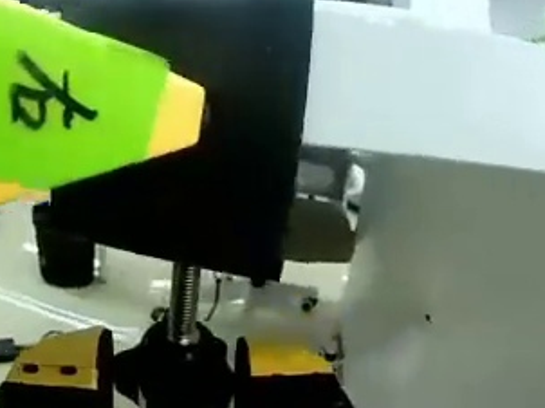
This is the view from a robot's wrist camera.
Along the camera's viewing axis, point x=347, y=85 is 62 mm out.
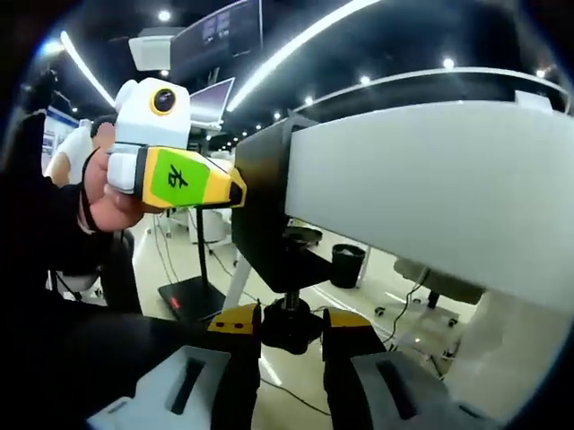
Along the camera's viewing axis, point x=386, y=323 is 886 mm out.
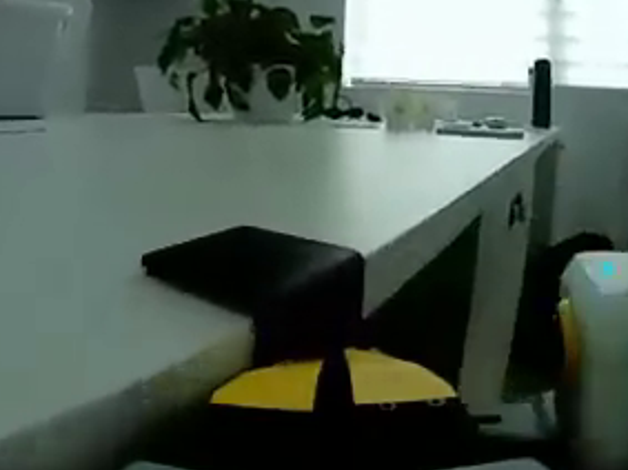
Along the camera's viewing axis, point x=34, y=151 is 390 mm out.
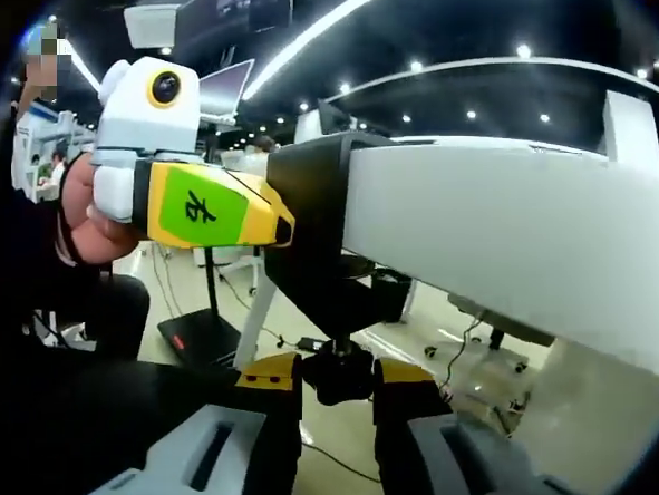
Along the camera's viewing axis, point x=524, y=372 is 775 mm out.
